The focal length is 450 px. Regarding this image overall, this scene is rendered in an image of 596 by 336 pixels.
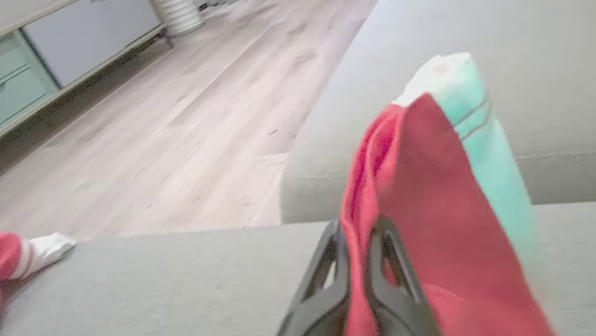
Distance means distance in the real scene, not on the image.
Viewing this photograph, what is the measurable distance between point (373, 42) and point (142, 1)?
2.490 meters

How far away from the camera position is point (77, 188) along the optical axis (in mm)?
1752

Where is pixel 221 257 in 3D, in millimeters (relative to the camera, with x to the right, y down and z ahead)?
(-71, 85, 432)

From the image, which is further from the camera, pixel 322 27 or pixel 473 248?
pixel 322 27

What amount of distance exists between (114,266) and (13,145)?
93.03 inches

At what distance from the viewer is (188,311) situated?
1.233ft

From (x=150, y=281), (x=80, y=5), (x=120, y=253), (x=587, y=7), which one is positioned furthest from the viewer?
(x=80, y=5)

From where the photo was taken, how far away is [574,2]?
693mm

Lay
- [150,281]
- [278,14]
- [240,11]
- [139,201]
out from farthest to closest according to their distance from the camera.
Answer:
[240,11]
[278,14]
[139,201]
[150,281]

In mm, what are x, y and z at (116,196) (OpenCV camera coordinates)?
(-603, 99, 1580)

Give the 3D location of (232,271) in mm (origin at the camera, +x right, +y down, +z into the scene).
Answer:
(-58, 93, 406)

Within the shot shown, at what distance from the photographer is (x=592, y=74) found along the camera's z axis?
1.659 ft

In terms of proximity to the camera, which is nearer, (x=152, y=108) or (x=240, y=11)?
(x=152, y=108)

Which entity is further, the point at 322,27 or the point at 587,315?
the point at 322,27

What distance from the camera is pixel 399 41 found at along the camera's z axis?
2.584ft

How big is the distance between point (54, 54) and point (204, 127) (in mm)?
1066

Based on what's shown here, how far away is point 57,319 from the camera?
0.437 meters

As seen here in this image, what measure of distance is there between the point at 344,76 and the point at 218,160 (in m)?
0.852

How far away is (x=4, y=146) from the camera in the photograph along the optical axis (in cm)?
248.9

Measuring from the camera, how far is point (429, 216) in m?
0.120

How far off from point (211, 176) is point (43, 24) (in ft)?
4.794

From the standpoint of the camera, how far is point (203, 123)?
1.847 meters

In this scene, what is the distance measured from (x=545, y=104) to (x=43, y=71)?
240.1 centimetres
